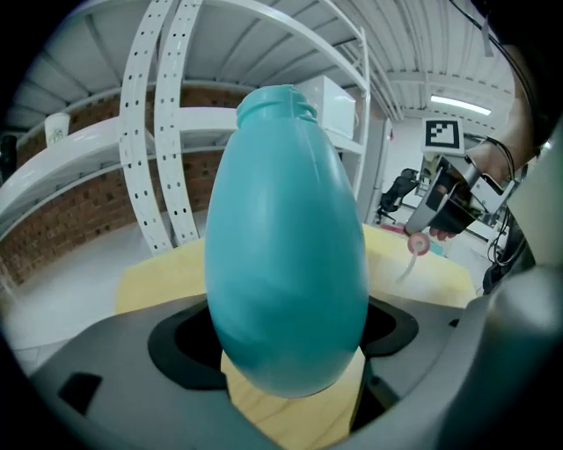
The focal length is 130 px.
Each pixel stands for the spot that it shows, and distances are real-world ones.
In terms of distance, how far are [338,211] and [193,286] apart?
0.237 m

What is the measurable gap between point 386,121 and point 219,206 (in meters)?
1.933

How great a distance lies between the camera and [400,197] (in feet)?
5.771

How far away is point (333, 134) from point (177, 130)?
0.560 metres

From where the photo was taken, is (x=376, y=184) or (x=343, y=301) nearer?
(x=343, y=301)

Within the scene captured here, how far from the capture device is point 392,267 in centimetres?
22.4

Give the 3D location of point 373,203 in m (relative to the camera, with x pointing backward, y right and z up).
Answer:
(-1.568, 1.146, 0.291)

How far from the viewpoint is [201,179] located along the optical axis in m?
0.786

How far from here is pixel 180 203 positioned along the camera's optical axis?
0.822 feet

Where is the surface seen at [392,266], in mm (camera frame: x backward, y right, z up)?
(-226, 220, -86)

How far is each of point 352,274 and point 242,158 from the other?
0.080 meters

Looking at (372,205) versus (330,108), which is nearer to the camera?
(330,108)

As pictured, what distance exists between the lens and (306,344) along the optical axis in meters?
0.051

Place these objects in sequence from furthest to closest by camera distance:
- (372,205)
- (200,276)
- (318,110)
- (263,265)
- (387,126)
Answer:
(372,205)
(387,126)
(318,110)
(200,276)
(263,265)

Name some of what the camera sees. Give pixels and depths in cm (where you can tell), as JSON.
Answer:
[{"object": "strip light", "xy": [463, 105]}, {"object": "teal spray bottle", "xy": [286, 236], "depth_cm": 5.3}]

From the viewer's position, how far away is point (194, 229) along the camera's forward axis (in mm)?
294

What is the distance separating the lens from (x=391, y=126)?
1.139 m

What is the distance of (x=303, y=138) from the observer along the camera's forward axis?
0.205 ft
